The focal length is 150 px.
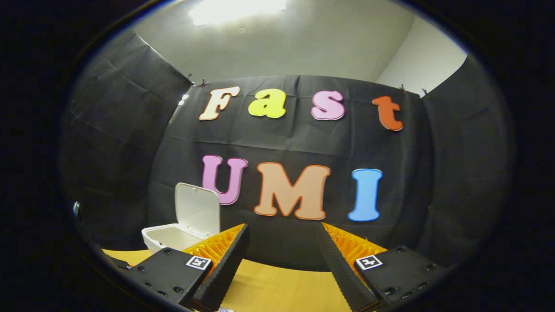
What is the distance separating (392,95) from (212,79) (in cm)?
235.3

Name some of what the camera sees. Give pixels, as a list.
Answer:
- bin [171,234]

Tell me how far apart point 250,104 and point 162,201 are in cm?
94.9

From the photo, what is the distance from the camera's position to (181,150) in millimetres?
921

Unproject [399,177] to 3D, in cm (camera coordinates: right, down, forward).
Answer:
(62.1, 10.4, 59.6)

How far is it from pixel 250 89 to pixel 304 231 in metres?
1.101

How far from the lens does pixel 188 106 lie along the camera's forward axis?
109.2cm

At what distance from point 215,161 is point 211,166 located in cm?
4.1

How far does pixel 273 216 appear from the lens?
683 millimetres

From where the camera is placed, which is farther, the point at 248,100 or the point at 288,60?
the point at 288,60

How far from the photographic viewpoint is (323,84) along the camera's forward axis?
0.932 meters

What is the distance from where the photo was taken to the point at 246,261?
2.076ft

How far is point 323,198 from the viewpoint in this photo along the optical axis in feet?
2.166

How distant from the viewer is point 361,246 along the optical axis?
0.083 metres

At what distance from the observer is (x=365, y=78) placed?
2129 millimetres

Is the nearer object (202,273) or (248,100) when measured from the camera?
(202,273)

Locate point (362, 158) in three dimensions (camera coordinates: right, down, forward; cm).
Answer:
(42.0, 0.3, 68.4)

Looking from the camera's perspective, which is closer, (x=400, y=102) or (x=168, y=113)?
(x=400, y=102)
